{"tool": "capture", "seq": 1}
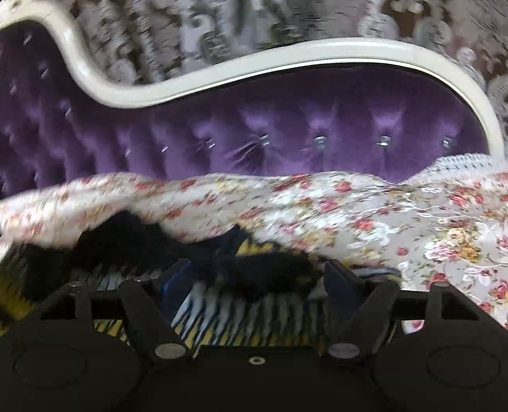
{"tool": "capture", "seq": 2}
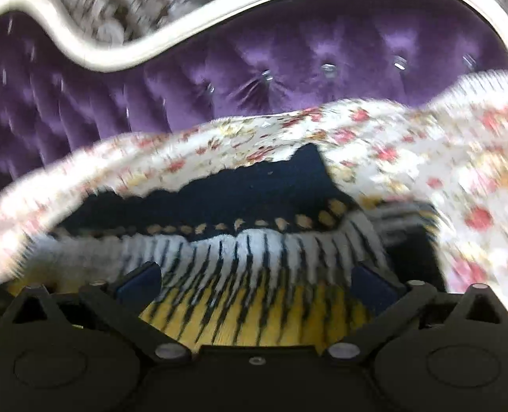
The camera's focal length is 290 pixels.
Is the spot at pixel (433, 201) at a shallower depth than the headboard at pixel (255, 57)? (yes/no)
Yes.
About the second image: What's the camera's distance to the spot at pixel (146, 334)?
Approx. 6 centimeters.
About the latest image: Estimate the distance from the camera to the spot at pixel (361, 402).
Approx. 4 centimeters.
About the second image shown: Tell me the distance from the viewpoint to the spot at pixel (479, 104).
Approx. 26 centimeters.
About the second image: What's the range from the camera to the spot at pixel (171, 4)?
Approx. 37 centimeters.
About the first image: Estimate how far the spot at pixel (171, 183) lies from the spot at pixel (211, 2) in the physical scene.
Approx. 29 centimeters.
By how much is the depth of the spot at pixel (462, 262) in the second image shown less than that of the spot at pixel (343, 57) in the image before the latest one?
22 centimeters.
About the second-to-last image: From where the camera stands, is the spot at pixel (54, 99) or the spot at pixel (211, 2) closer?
The spot at pixel (211, 2).
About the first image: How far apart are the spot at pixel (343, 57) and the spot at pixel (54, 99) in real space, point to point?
Approx. 59 centimeters.
